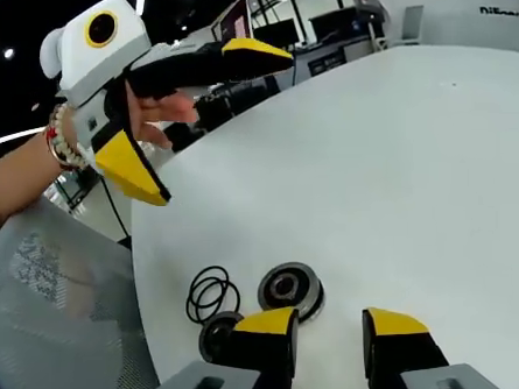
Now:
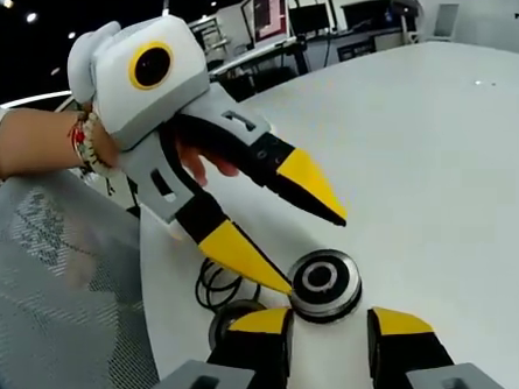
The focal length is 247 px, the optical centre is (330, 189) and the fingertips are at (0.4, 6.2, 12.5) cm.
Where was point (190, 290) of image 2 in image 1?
[181, 307]
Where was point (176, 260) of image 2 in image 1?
[168, 283]
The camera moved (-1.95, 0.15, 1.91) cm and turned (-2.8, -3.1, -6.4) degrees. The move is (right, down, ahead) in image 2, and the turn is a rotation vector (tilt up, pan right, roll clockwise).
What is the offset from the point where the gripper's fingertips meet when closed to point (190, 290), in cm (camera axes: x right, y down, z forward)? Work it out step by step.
Match in image 1: (181, 307)
Lens distortion: too large to triangulate
Depth ≈ 15.7 cm
Right of the camera ≈ -10.8 cm
Down from the camera ≈ 7.8 cm
From the fingertips = (right, down, depth) - fingertips = (-10.8, 7.8, 15.7) - (0.4, 6.2, 12.5) = (-11.2, 1.6, 3.2) cm
Between the fingers? no
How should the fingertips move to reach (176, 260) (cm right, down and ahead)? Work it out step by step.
Match in image 1: (168, 283)
Lens distortion: too large to triangulate
Depth ≈ 18.5 cm
Right of the camera ≈ -13.9 cm
Down from the camera ≈ 6.4 cm
From the fingertips = (right, down, depth) - fingertips = (-13.9, 6.4, 18.5) - (0.4, 6.2, 12.5) = (-14.3, 0.2, 6.0) cm
Between the fingers? no
